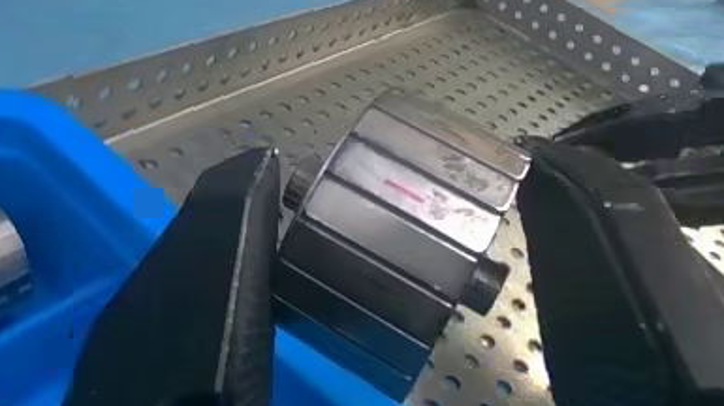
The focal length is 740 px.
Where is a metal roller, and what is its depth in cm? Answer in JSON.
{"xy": [395, 224], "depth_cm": 8.6}
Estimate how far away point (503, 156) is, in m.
0.093
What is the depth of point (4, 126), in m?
0.213
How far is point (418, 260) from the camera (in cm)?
8.4
